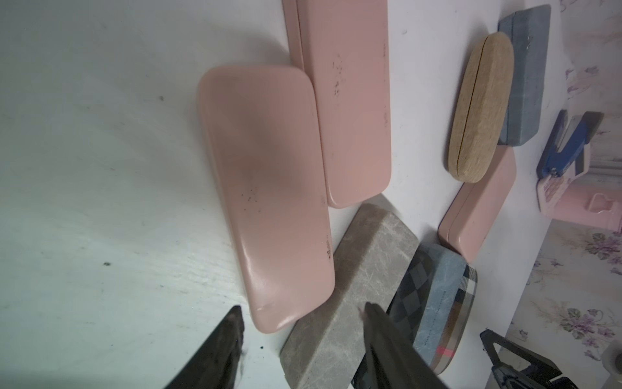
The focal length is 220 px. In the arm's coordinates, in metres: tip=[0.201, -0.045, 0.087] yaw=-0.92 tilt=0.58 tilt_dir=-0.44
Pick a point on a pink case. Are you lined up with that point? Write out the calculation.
Pink case: pixel (256, 103)
Going straight down, the gripper lands at: (263, 255)
Offset right in the picture ≈ -0.001 m
Offset up in the picture ≈ 0.090 m
Picture right, in the arm's axes = (cos(yaw), sin(yaw)) = (cos(-0.92), sin(-0.92)) = (0.606, -0.796)
Picture up, in the arm's axes = (-sin(yaw), cos(yaw)) = (0.796, 0.606)
Move = offset right · picture right + offset up · picture up = -0.001 · (0.606, -0.796) + 0.090 · (0.796, 0.606) = (0.071, 0.055) m
Target = tip + move = (0.201, -0.045) + (0.071, 0.055) = (0.272, 0.010) m
Length of the move = √(0.071² + 0.055²) = 0.090 m
Lined up (within 0.02 m)? 0.090 ≥ 0.02, so no
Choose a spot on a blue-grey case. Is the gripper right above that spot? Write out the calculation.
Blue-grey case: pixel (523, 26)
Going straight down, the gripper lands at: (263, 255)
Offset right in the picture ≈ 0.339 m
Offset up in the picture ≈ 0.197 m
Picture right, in the arm's axes = (cos(yaw), sin(yaw)) = (cos(-0.92), sin(-0.92)) = (0.606, -0.796)
Picture up, in the arm's axes = (-sin(yaw), cos(yaw)) = (0.796, 0.606)
Move = offset right · picture right + offset up · picture up = 0.339 · (0.606, -0.796) + 0.197 · (0.796, 0.606) = (0.362, -0.150) m
Target = tip + move = (0.201, -0.045) + (0.362, -0.150) = (0.563, -0.195) m
Length of the move = √(0.362² + (-0.150)²) = 0.392 m
Lined up (within 0.02 m)? 0.392 ≥ 0.02, so no
